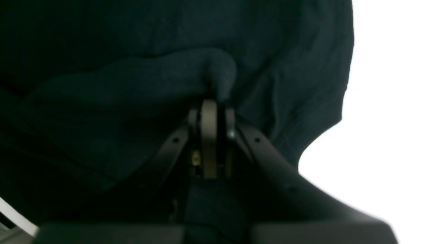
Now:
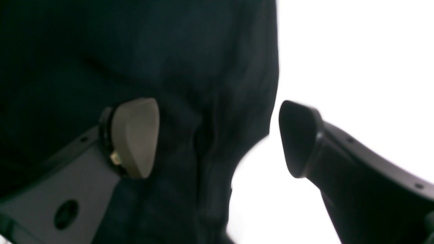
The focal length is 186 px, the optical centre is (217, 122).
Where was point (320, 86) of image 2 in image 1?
[405, 51]
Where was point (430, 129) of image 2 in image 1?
out of view
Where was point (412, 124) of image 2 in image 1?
out of view
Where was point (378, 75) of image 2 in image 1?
out of view
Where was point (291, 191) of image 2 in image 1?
[361, 180]
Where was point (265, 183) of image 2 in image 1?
[329, 170]
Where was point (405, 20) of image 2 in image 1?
out of view
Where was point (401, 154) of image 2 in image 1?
out of view
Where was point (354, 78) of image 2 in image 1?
out of view
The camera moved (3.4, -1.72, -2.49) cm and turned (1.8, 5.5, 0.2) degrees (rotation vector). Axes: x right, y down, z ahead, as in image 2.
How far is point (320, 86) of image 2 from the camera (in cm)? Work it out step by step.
Match in image 1: (405, 51)
Lens distortion: small
Without the rotation = (405, 51) rotated by (-1.8, -5.5, -0.2) degrees = (370, 63)
Disparity in x = 370 - 320 = 50 px
Pixels from centre = 370 - 217 = 153 px
Depth = (focal length * move right - pixels from centre * move ahead) / disparity = (186 * 3.4 - 153 * (-2.49)) / 50 = (632.4 - (-380.97)) / 50 = 1013.37 / 50 = 20.3 cm
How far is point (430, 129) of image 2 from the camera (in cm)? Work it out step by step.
Match in image 1: out of view, so can't triangulate
Depth by eye: about 19.6 cm
